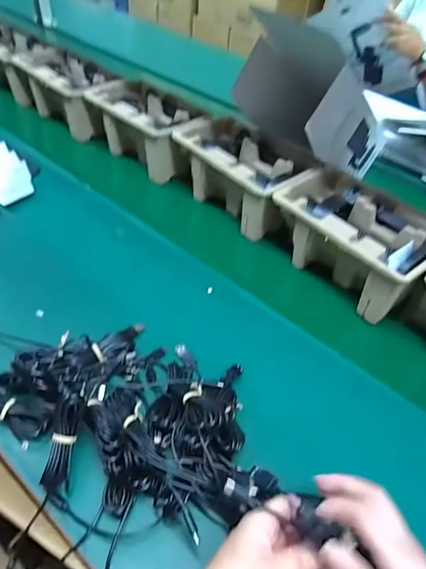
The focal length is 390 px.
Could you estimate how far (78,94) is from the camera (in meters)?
0.775

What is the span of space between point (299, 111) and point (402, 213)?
0.226 meters

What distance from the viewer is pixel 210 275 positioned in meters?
0.631

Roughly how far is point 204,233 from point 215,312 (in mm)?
172

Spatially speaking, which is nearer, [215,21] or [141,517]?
[141,517]

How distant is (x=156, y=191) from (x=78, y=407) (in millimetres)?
519

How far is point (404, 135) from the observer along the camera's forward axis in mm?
857

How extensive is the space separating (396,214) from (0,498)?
604 millimetres

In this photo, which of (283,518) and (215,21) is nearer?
(283,518)

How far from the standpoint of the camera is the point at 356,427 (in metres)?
0.531

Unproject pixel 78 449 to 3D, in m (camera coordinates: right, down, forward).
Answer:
(-0.136, 0.166, 0.397)

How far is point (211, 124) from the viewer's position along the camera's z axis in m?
0.712

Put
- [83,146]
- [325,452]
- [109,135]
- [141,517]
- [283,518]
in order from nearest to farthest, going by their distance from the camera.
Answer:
[283,518] < [141,517] < [325,452] < [109,135] < [83,146]

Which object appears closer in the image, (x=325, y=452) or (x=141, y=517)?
(x=141, y=517)

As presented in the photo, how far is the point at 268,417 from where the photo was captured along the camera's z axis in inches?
23.55

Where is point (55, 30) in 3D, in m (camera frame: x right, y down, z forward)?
(-0.570, -0.917, 1.425)

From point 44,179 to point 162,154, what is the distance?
0.708ft

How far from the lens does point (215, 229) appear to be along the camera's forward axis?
2.360 ft

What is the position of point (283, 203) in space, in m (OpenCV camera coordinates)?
(0.102, -0.118, 0.570)

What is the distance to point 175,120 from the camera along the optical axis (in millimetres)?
746

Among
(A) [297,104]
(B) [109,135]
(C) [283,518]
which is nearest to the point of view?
(C) [283,518]

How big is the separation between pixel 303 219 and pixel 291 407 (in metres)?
0.277

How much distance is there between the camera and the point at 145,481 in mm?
367
